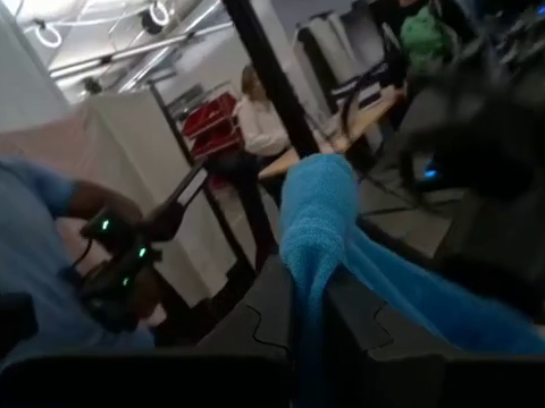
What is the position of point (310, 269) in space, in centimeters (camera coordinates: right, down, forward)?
(0.9, 1.6, 9.0)

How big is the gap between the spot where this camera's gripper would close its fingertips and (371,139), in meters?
3.53

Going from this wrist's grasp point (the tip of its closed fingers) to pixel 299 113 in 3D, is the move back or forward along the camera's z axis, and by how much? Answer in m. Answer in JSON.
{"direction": "forward", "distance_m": 0.514}

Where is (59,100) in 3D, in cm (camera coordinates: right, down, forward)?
(-147.0, -71.7, 249.5)

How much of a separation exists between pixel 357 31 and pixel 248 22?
409.9 cm

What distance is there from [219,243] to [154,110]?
3.377 ft

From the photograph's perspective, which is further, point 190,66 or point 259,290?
point 190,66

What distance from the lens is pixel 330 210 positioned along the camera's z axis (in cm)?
10.2

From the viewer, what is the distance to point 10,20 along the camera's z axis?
2.40 m

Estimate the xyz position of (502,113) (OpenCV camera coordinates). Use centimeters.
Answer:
(13.2, -5.2, 21.4)

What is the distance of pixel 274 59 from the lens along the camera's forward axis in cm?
60.0

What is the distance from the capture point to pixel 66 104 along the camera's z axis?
2522 mm

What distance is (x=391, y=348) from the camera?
57 mm

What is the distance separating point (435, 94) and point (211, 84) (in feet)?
16.36

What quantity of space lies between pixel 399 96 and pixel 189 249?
1.91 meters

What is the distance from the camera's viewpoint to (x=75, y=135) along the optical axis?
1.99m

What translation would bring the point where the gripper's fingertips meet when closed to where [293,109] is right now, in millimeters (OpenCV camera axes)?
(27, -178, 513)

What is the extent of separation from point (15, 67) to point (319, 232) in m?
2.92

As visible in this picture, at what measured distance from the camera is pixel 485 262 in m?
0.22

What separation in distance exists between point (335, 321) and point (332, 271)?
0.60 inches

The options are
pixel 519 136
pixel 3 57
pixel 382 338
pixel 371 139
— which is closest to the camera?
pixel 382 338

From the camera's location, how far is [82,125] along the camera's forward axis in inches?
79.93

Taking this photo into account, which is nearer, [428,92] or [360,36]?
[428,92]

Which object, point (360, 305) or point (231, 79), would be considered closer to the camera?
point (360, 305)

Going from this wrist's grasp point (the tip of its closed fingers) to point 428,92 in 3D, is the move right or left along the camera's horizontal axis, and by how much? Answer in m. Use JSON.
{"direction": "right", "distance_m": 0.097}

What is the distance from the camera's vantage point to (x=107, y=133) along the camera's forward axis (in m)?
2.10

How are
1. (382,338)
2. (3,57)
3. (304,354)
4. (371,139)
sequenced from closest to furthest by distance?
(382,338) → (304,354) → (3,57) → (371,139)
